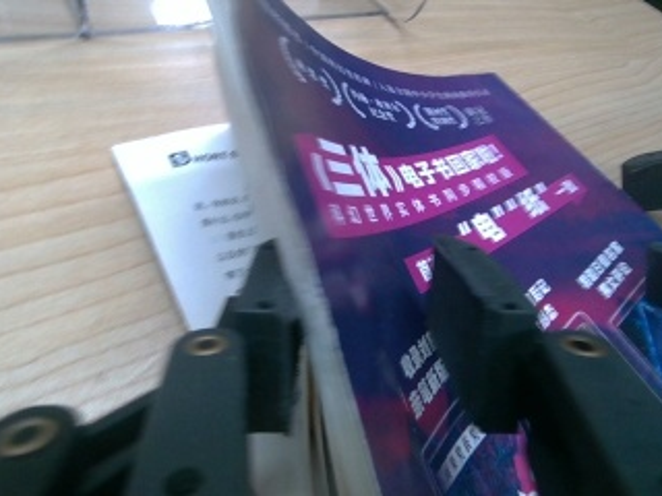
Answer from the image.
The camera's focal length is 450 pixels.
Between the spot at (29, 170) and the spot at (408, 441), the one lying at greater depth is the spot at (29, 170).
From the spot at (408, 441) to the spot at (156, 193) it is 107 mm.
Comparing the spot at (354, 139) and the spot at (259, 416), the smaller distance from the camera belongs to the spot at (259, 416).
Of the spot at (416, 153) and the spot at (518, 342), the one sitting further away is the spot at (416, 153).
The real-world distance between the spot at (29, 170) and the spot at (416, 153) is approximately 131 mm.
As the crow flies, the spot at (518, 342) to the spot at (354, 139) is 97 mm.
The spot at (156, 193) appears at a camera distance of 143 mm.
